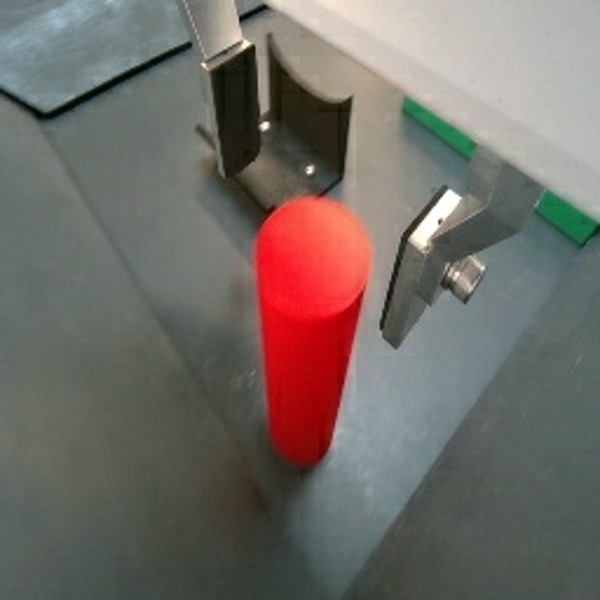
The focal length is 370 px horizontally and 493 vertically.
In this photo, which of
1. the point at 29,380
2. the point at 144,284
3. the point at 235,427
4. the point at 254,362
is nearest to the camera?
the point at 29,380

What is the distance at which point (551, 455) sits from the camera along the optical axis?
213 millimetres

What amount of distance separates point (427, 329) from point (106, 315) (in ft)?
0.854

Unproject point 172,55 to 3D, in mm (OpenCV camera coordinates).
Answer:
(-169, -257, 507)

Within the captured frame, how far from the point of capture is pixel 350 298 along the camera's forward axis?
0.481ft

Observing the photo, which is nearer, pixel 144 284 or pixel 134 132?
pixel 144 284

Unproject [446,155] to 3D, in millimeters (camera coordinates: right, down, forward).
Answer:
(176, -124, 417)

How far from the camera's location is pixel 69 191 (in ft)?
1.180

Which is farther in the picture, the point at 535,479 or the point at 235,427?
the point at 235,427

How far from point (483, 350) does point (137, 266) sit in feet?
1.039

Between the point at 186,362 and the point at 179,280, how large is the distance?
6.6 centimetres

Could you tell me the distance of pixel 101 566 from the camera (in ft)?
0.530

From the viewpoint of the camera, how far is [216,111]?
15.0cm

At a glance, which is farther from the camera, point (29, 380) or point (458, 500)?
point (458, 500)

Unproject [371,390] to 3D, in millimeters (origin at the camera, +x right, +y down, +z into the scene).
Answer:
(62, 54, 292)

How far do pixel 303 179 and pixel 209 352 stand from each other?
0.173m

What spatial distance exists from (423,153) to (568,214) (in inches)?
5.93

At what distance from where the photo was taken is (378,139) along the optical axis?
42.9 centimetres

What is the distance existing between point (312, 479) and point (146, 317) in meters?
0.164

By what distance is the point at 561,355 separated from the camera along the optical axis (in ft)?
0.871

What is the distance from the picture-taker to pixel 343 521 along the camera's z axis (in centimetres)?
25.0

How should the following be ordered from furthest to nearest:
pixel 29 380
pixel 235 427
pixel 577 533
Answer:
pixel 235 427 > pixel 29 380 > pixel 577 533

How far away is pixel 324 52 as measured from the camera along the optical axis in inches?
20.16
